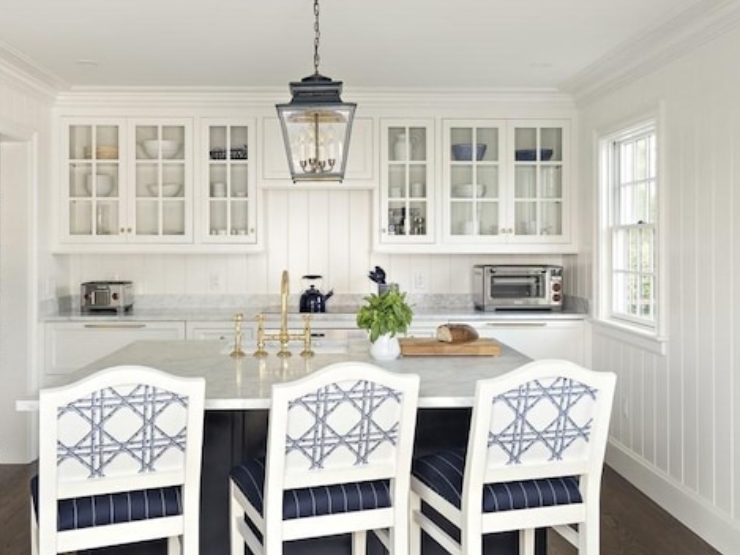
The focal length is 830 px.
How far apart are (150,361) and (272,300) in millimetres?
2741

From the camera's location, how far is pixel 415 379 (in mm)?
2422

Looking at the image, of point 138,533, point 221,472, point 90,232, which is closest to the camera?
point 138,533

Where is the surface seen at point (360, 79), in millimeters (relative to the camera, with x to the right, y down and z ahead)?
(-61, -1238, 5232)

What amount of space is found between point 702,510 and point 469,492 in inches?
76.6

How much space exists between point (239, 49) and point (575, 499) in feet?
9.83

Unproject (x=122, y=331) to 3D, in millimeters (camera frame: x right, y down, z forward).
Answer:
(-1626, 358, 5404)

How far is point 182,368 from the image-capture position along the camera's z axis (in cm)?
313

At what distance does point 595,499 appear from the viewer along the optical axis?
8.40 ft

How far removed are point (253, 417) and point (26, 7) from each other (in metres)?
2.13

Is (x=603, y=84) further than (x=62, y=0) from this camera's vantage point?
Yes

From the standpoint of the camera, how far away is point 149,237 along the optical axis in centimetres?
560

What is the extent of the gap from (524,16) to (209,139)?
2529 mm

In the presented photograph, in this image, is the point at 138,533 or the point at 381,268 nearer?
the point at 138,533

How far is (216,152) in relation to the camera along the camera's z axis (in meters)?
5.65

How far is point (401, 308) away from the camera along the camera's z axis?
3.31m

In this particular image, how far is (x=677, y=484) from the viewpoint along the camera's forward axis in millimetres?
4132

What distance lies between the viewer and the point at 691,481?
3979 mm

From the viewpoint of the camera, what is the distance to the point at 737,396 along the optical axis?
3.54m

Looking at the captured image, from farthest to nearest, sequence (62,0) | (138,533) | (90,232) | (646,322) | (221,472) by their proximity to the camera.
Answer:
(90,232) > (646,322) > (62,0) > (221,472) > (138,533)

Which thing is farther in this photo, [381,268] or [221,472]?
[381,268]

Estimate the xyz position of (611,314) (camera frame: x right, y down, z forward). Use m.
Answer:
(1.52, 0.23, 5.25)

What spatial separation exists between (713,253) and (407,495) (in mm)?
2018
